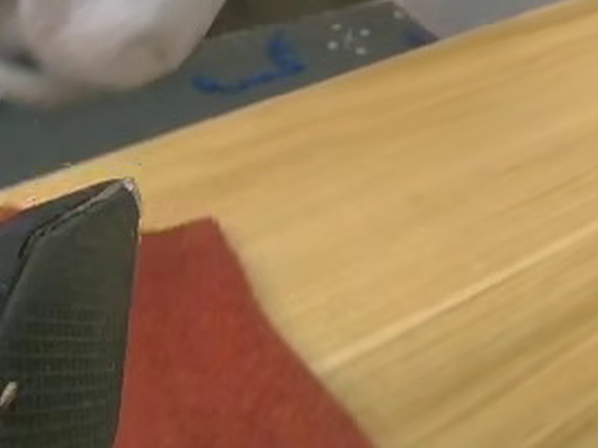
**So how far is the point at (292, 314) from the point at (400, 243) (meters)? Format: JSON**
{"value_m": 0.046}

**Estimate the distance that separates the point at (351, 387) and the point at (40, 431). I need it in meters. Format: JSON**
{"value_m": 0.185}

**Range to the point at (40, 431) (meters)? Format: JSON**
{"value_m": 0.077}

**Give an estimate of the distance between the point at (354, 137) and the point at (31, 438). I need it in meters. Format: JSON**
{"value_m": 0.251}

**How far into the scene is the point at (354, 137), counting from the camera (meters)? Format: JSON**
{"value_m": 0.317}

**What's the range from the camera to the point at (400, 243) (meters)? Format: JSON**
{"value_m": 0.289}

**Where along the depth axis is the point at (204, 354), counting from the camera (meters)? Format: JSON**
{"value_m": 0.244}

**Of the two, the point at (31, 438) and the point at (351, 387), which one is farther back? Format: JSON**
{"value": "point at (351, 387)"}

